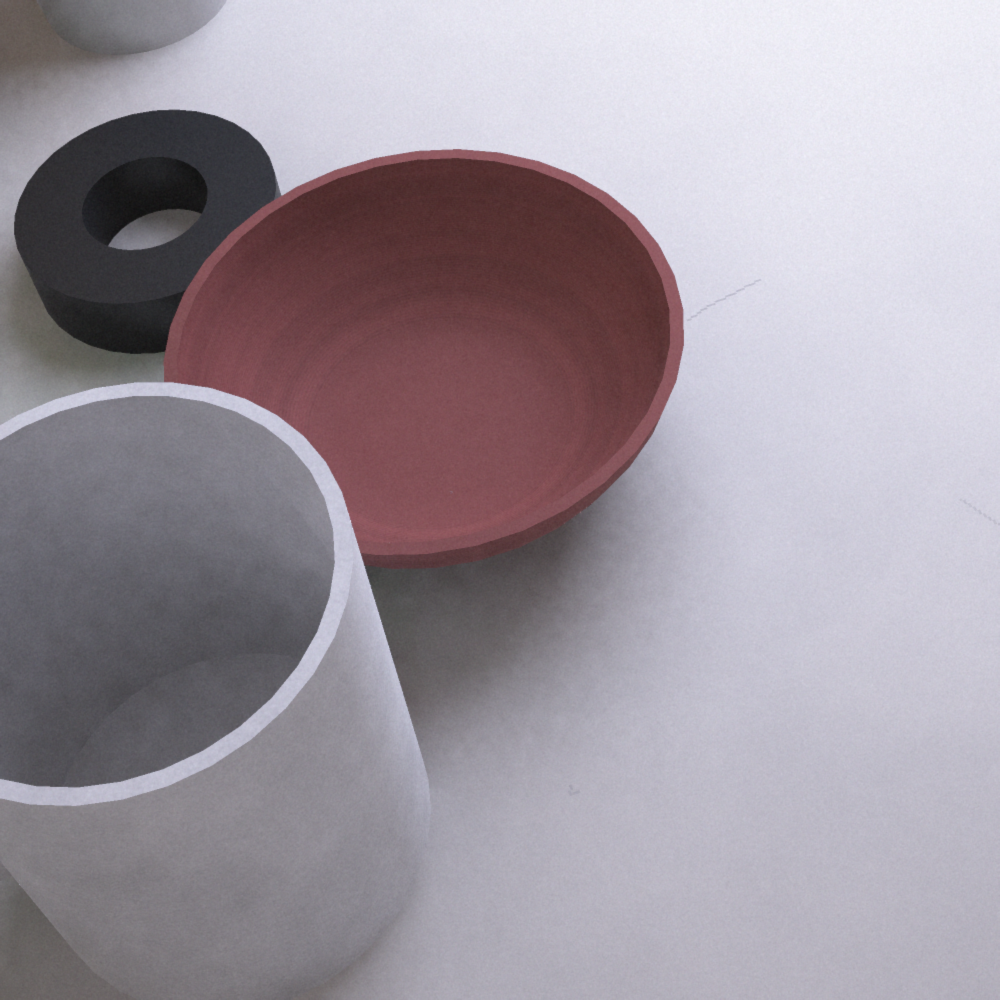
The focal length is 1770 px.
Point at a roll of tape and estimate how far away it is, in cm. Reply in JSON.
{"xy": [125, 191], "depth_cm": 45.9}
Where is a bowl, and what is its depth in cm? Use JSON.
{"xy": [444, 343], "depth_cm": 42.7}
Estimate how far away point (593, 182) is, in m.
0.458
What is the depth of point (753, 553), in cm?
38.9
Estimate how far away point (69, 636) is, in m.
0.352
